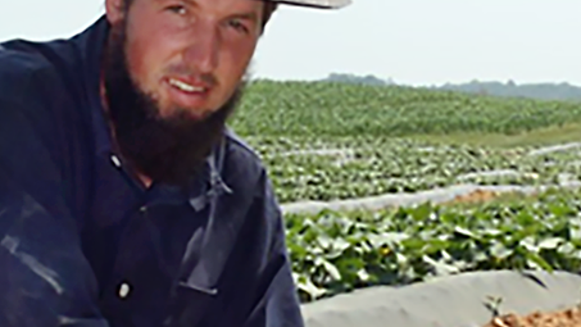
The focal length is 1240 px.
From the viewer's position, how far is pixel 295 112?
5083 cm

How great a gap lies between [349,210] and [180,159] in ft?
47.7

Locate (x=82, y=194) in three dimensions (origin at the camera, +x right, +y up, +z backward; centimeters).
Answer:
(-42, -6, -250)

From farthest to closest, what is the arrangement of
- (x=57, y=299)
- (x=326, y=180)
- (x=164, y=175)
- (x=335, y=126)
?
(x=335, y=126) > (x=326, y=180) > (x=164, y=175) > (x=57, y=299)

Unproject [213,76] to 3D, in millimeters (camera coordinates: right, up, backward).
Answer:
(-158, 178, -2543)

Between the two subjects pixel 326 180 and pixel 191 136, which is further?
pixel 326 180

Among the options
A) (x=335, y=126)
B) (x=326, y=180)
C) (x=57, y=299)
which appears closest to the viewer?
(x=57, y=299)

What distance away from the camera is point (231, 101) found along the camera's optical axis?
8.82 feet

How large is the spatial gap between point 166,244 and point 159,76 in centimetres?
36

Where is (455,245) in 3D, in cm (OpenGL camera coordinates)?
(115, -57, -863)

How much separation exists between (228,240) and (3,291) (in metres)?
0.69

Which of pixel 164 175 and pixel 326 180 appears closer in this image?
pixel 164 175

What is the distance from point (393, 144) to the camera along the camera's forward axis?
114ft

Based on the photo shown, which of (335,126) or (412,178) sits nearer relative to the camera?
(412,178)

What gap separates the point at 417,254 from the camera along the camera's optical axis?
7.95m

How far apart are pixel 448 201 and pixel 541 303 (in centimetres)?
1191

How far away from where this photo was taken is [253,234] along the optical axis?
2859 mm

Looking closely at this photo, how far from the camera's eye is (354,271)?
24.1 ft

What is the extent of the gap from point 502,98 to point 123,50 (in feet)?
210

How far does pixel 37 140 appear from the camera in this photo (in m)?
2.37

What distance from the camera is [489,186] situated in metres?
22.4

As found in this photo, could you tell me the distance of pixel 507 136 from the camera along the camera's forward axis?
45.5 meters

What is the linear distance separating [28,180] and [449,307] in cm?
517
